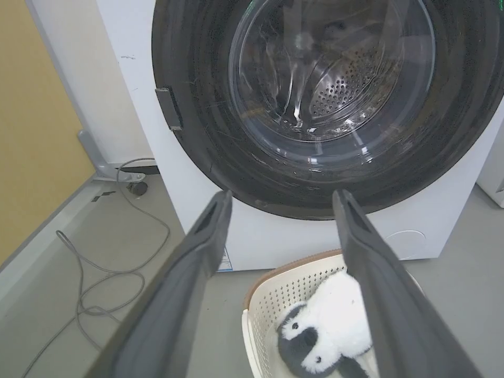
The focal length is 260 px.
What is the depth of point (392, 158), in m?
0.44
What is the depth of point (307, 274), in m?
0.54
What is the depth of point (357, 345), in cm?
45.3
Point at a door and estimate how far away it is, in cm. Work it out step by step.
Pixel: (206, 130)
Edge pixels: (161, 110), (500, 110)
Apparent span = 500 − 161 = 339 px
Real span ≈ 49.2 cm
Distance from the camera = focal length × real span / apparent span = 260 × 49.2 / 339 = 37.7 cm
